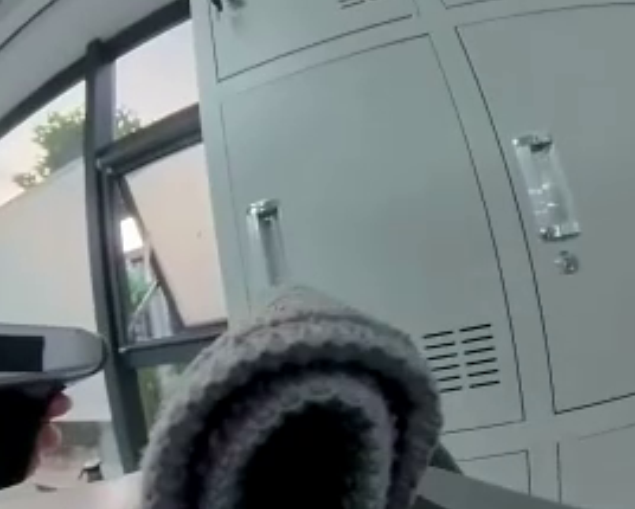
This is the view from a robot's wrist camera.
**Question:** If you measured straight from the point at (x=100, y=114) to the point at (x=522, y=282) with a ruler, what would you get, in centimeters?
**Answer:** 175.7 cm

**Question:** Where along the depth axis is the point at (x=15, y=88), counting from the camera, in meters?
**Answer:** 1.596 m

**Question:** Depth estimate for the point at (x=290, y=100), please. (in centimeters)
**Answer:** 39.7 cm

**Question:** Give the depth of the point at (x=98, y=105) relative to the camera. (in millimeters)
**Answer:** 1425 mm

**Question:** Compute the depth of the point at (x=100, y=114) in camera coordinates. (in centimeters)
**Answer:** 142.7 cm

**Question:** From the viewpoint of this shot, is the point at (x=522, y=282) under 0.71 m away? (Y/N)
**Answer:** Y

